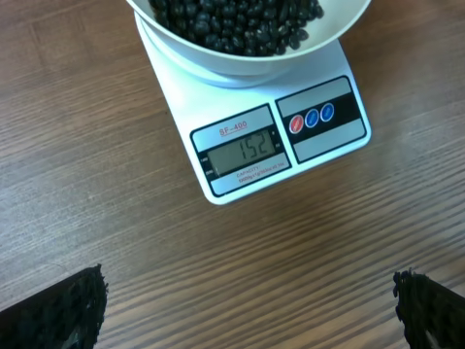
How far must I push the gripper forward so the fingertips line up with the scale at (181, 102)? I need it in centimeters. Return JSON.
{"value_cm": 17.2}

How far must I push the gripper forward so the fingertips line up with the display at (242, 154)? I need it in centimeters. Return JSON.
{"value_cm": 16.2}

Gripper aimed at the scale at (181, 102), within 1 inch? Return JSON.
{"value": false}

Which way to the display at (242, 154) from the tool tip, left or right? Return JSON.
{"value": "left"}

